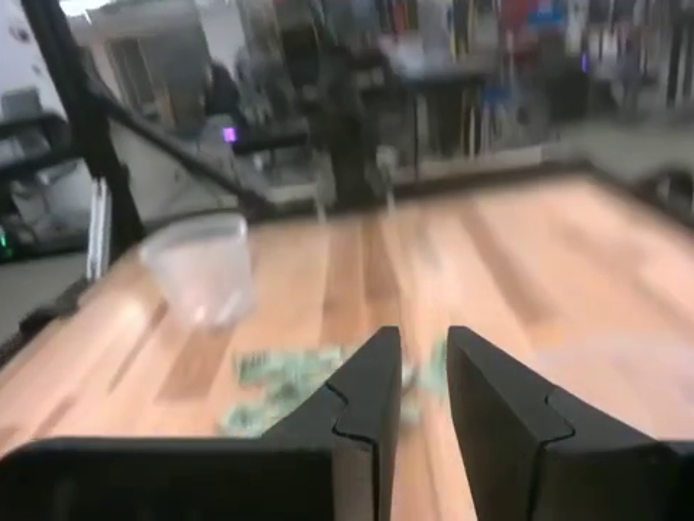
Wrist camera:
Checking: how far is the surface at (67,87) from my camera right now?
The z-distance from the camera to the surface at (67,87) is 0.679 m.
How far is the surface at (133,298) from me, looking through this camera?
In this image, the depth of the surface at (133,298) is roughly 0.581 m.
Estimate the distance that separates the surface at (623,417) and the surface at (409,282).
The surface at (623,417) and the surface at (409,282) are 0.249 m apart.
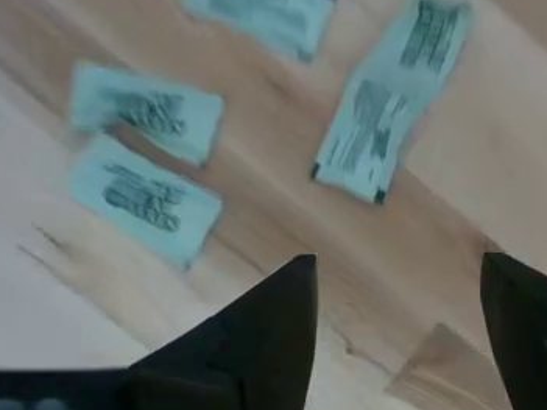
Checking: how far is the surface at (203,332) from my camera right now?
The z-distance from the camera to the surface at (203,332) is 0.072 m.
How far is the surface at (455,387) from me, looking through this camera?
In this image, the depth of the surface at (455,387) is roughly 0.218 m.
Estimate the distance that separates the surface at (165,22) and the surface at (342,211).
The surface at (165,22) and the surface at (342,211) are 0.114 m apart.
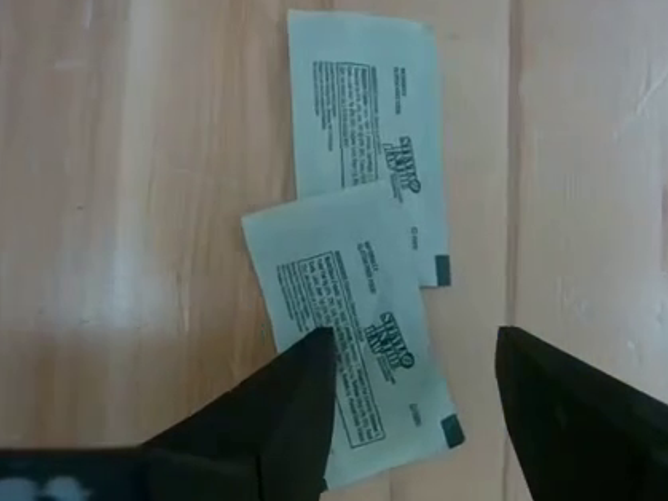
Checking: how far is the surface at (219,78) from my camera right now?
The z-distance from the camera to the surface at (219,78) is 0.113 m.
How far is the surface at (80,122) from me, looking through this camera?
In this image, the depth of the surface at (80,122) is roughly 0.109 m.
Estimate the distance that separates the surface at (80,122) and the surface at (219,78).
The surface at (80,122) and the surface at (219,78) are 0.029 m apart.
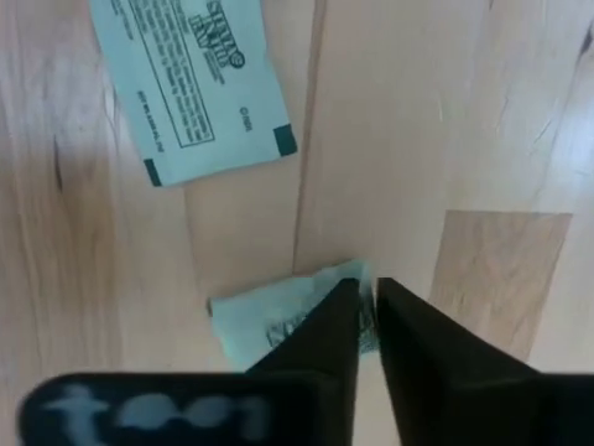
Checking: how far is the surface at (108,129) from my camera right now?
The z-distance from the camera to the surface at (108,129) is 0.090 m.
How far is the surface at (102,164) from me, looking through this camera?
In this image, the depth of the surface at (102,164) is roughly 0.093 m.
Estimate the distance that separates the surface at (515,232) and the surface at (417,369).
The surface at (515,232) and the surface at (417,369) are 0.072 m apart.
